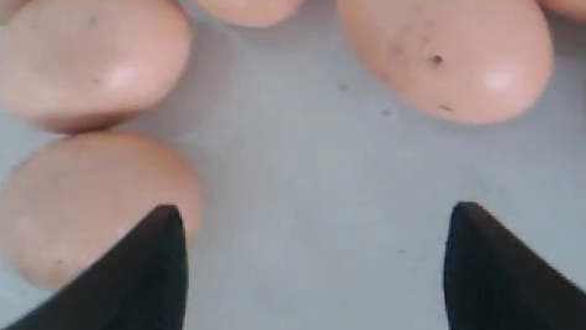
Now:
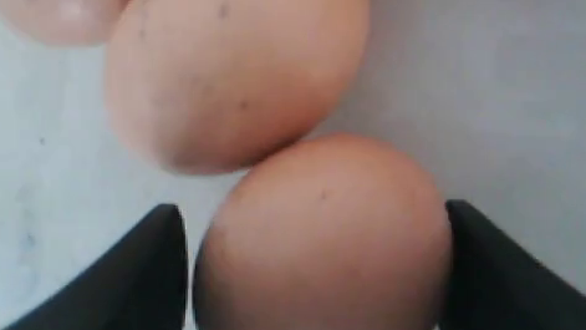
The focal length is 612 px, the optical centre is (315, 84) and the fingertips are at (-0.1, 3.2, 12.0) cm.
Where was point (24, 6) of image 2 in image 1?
out of view
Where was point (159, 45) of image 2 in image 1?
[44, 34]
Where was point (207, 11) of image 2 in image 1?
[81, 19]
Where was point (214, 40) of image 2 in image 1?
[83, 38]
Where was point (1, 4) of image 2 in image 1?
out of view
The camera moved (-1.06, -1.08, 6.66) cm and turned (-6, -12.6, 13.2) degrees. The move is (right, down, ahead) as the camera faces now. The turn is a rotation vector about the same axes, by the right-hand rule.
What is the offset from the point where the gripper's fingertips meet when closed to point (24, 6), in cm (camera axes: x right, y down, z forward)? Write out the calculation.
In image 1: out of view, so can't triangulate
Depth ≈ 12.3 cm
Right of the camera = (x − centre x) × depth ÷ focal length = (24 − 315) × 12.3 ÷ 612 = -5.8 cm
Down from the camera = (y − centre y) × depth ÷ focal length = (6 − 84) × 12.3 ÷ 612 = -1.6 cm
Offset = (right, down, depth) − fingertips = (-5.8, -1.6, 12.3) − (-0.1, 3.2, 12.0) = (-5.7, -4.8, 0.3) cm
Between the fingers? no
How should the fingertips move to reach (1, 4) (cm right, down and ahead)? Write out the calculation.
In image 1: out of view, so can't triangulate
Depth ≈ 12.6 cm
Right of the camera = (x − centre x) × depth ÷ focal length = (1 − 315) × 12.6 ÷ 612 = -6.5 cm
Down from the camera = (y − centre y) × depth ÷ focal length = (4 − 84) × 12.6 ÷ 612 = -1.6 cm
Offset = (right, down, depth) − fingertips = (-6.5, -1.6, 12.6) − (-0.1, 3.2, 12.0) = (-6.4, -4.8, 0.6) cm
Between the fingers? no
